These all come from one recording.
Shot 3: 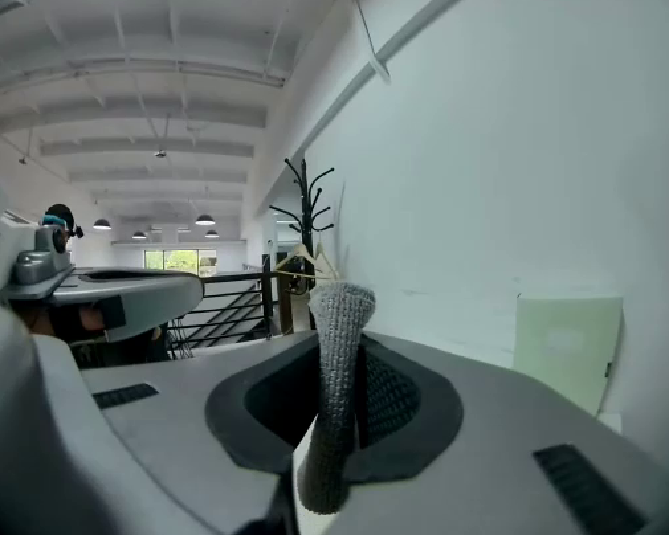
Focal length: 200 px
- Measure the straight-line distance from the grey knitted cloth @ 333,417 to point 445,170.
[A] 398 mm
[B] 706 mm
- B
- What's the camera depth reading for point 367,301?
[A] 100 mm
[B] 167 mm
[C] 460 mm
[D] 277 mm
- A
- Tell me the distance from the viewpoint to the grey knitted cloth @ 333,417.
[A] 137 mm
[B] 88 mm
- B
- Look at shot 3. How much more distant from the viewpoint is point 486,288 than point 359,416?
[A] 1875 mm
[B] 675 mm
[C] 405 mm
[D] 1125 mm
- C
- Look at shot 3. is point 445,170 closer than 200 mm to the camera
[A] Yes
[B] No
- B
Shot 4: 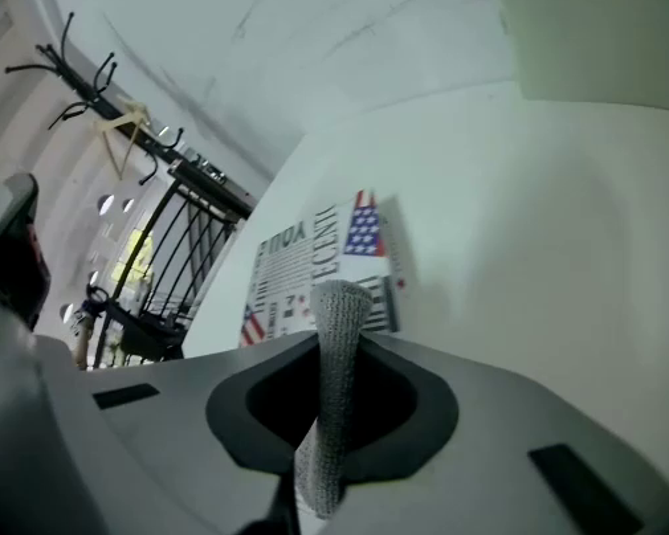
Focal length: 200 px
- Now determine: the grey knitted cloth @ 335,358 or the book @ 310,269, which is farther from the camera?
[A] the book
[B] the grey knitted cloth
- A
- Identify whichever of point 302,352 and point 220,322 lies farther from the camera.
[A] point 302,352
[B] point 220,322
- B
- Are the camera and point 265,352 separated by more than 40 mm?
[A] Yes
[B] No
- A
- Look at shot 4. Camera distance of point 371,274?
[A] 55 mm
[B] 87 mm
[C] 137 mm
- C
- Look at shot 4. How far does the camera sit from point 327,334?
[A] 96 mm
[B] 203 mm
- A
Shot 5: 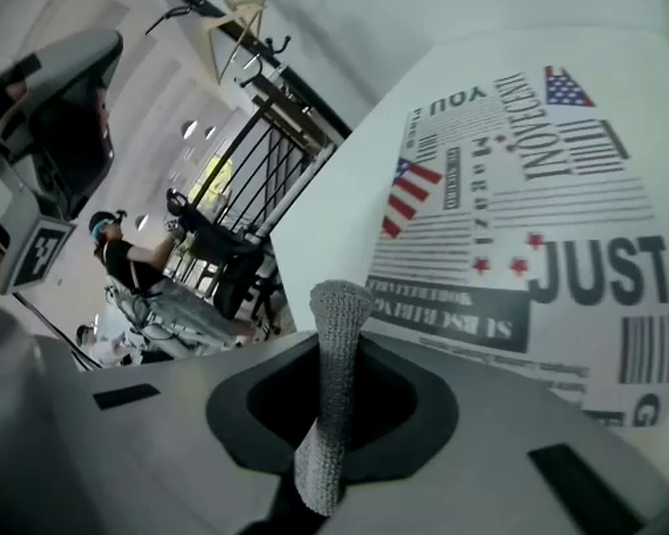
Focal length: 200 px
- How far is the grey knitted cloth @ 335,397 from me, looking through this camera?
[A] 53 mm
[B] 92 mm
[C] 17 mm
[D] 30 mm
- B
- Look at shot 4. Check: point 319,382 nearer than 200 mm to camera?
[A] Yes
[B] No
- A
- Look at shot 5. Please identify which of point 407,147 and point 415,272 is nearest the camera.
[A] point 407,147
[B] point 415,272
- B
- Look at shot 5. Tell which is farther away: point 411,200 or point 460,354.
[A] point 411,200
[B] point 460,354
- A
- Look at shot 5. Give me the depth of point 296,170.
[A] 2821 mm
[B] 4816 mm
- A
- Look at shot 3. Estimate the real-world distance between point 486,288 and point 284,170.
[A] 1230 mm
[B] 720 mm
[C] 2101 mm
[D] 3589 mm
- C
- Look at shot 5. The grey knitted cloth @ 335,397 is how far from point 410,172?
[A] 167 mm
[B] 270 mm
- A
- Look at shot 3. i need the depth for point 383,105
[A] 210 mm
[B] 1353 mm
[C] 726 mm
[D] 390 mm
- C
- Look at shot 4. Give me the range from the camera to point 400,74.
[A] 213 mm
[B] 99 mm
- A
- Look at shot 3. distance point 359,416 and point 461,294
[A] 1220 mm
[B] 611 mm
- B
